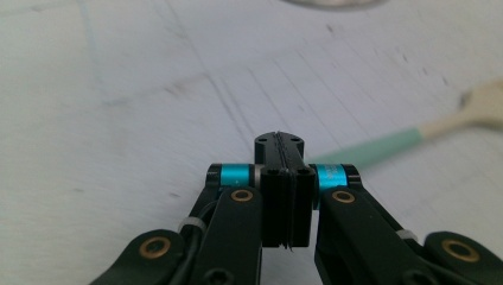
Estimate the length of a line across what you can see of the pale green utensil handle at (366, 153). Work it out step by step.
Actual span ≈ 1.4 cm
Endpoints: (363, 142), (370, 165)
Span in pixels = √((370 − 363)² + (165 − 142)²) = 24 px
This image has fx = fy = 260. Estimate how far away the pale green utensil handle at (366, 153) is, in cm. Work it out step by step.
Distance = focal length × actual span / span in pixels = 260 × 1.4 / 24 = 15.2 cm
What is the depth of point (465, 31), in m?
0.20
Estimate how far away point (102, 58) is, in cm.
17.5
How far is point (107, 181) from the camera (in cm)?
12.6
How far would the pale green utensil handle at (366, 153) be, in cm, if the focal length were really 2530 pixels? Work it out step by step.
Distance = focal length × actual span / span in pixels = 2530 × 1.4 / 24 = 147.6 cm
